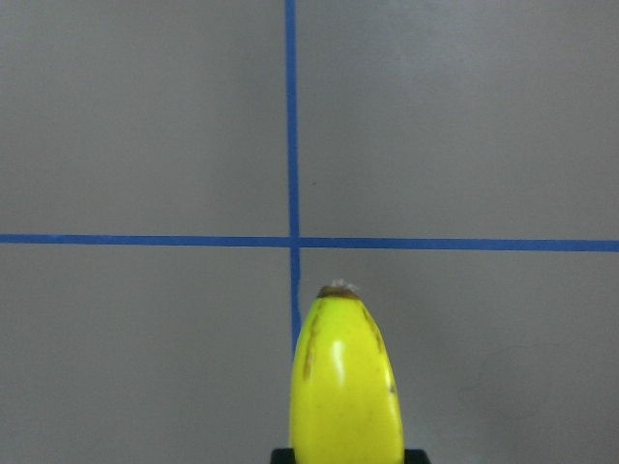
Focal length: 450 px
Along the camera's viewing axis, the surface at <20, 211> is 49.3 cm out.
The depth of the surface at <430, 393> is 42.5 cm.
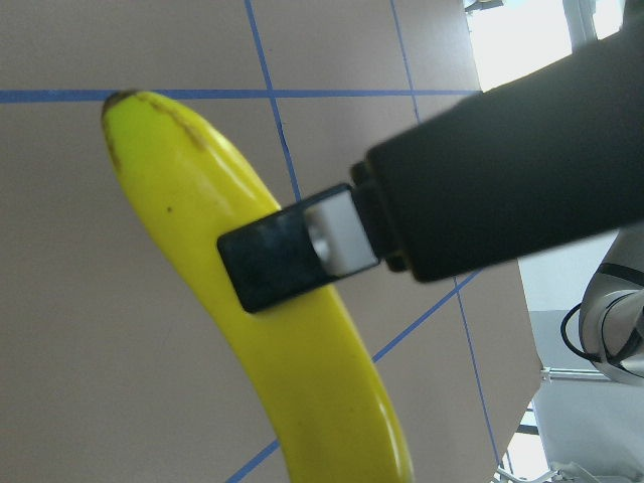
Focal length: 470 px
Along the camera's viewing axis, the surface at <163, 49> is 47.9 cm out.
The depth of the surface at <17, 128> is 36.6 cm.
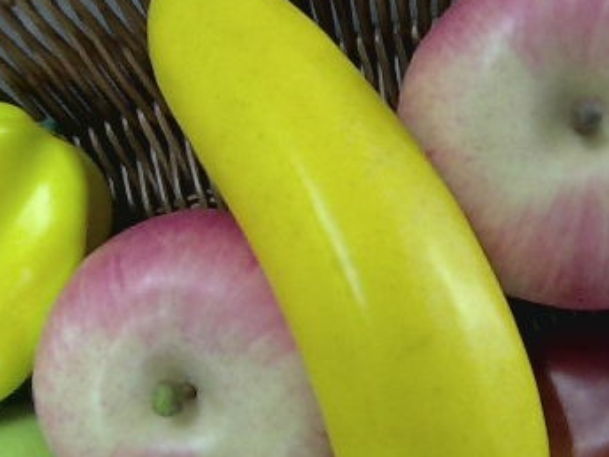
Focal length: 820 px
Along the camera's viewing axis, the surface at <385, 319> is 14.8 cm out.
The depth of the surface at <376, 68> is 24.8 cm.
